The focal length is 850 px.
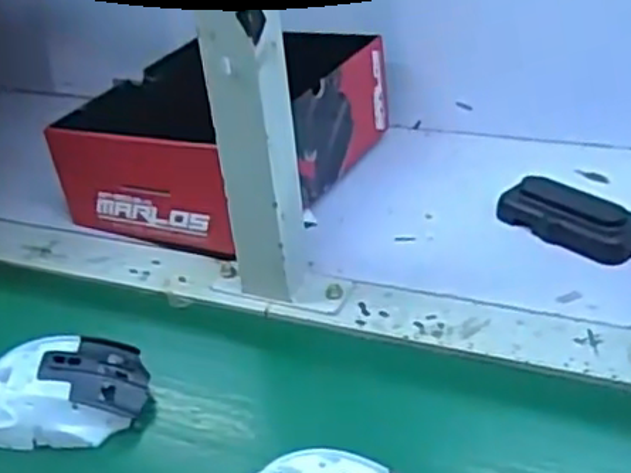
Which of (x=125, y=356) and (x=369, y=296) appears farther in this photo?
(x=369, y=296)

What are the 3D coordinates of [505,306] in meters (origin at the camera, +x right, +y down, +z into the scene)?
(0.126, 0.047, 0.570)

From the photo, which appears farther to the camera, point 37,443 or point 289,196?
point 289,196

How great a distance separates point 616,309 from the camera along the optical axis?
0.56m

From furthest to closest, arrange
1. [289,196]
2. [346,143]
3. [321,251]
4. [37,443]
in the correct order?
[346,143] > [321,251] > [289,196] > [37,443]

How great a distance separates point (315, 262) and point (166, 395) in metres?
0.16

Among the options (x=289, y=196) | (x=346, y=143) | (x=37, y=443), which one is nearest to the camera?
(x=37, y=443)

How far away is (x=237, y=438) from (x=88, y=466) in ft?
0.28

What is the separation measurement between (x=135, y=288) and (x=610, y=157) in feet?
1.35

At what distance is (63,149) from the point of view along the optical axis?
662 mm

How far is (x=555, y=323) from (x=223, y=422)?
0.22m

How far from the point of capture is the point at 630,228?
0.61 meters

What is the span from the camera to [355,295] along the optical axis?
58.8 centimetres

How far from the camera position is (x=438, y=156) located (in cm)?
75.1

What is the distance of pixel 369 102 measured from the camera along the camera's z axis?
0.74 meters

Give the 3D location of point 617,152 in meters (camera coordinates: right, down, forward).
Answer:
(0.258, -0.072, 0.738)

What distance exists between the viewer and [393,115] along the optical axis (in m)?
0.80

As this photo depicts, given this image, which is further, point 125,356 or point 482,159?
point 482,159

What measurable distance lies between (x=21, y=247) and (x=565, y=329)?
16.42 inches

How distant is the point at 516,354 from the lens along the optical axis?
52.5cm

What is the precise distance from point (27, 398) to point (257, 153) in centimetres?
20.0

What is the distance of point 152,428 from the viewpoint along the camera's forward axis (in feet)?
1.65

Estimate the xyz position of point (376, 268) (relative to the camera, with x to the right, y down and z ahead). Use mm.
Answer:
(44, 23, 617)
